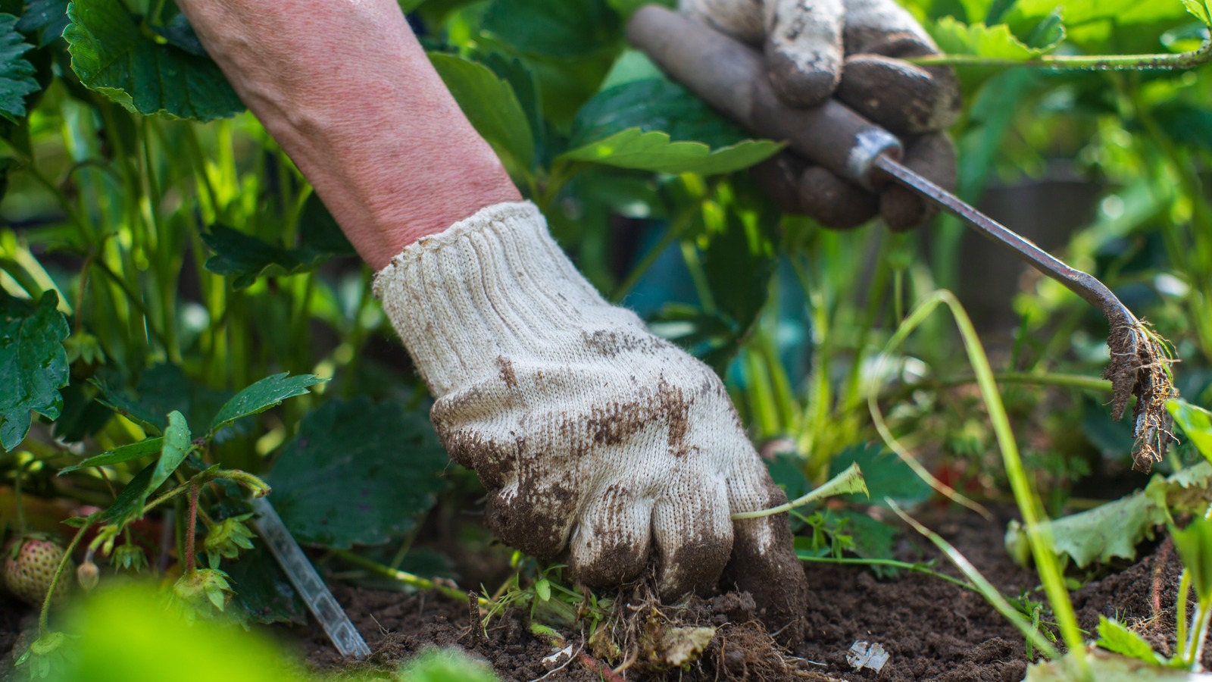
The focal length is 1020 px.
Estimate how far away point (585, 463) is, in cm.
37.5
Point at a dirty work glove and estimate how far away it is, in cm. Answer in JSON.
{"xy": [585, 420], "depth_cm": 37.3}
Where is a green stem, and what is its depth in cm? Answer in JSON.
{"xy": [1007, 458], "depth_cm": 29.2}
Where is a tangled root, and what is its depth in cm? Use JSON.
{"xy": [1147, 387], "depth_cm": 36.4}
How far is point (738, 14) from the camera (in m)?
0.511
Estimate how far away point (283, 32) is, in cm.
39.7
